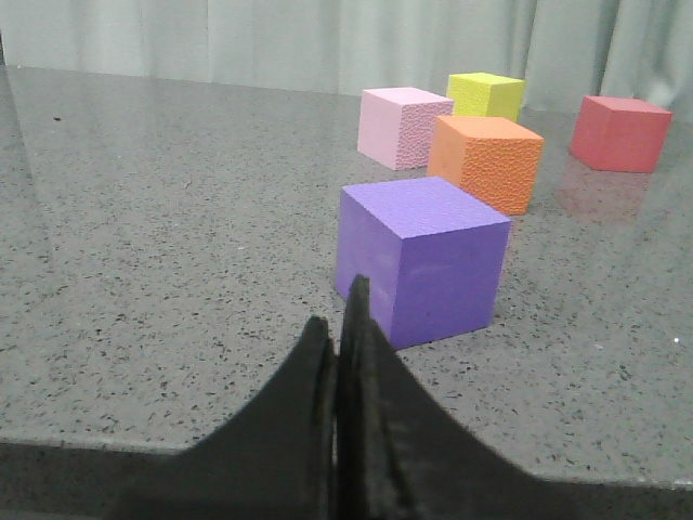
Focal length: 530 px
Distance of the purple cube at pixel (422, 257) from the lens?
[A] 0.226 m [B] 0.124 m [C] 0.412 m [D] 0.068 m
A

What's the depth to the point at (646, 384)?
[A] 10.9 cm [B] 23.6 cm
B

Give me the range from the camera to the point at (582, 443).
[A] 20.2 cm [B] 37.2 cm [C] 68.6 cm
A

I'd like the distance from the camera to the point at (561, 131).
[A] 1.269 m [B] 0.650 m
B

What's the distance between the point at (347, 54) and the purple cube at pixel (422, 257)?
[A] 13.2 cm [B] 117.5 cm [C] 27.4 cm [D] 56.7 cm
D

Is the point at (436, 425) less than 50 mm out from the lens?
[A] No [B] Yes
A

